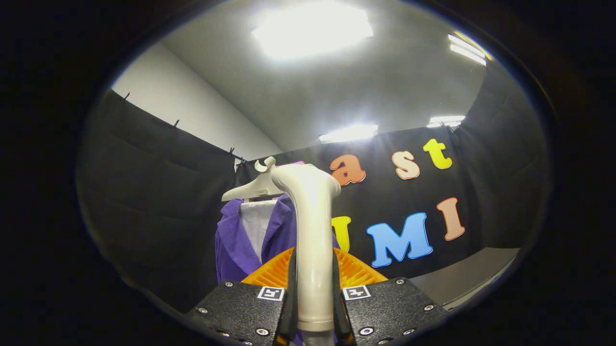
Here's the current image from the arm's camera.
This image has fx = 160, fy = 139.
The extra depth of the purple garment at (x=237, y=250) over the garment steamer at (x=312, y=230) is 187 mm.
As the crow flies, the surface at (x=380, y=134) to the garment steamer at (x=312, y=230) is 1159 mm.
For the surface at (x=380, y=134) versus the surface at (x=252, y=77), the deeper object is the surface at (x=252, y=77).
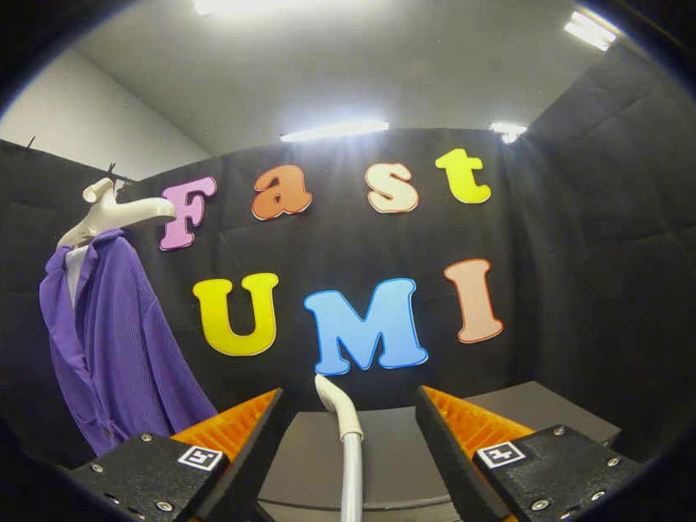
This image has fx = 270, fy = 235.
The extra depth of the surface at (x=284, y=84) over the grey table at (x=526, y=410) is 1647 mm.
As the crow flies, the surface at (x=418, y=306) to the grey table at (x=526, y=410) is 495 mm.
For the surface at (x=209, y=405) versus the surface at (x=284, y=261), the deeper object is the surface at (x=284, y=261).
